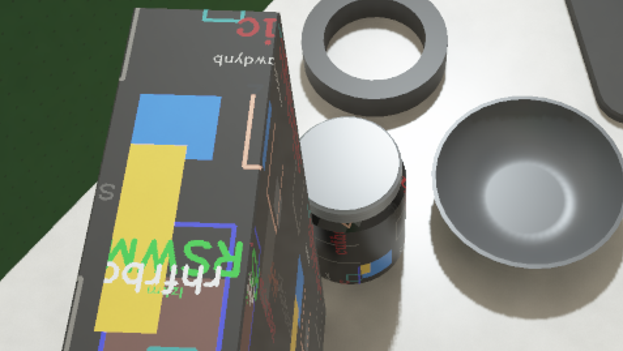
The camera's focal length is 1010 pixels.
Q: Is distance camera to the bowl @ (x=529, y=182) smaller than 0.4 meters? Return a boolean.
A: false
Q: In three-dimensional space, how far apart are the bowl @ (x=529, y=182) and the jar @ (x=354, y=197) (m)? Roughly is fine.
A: 0.17
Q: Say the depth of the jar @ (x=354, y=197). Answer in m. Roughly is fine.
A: 0.59
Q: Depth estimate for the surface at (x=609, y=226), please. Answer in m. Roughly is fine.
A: 0.65
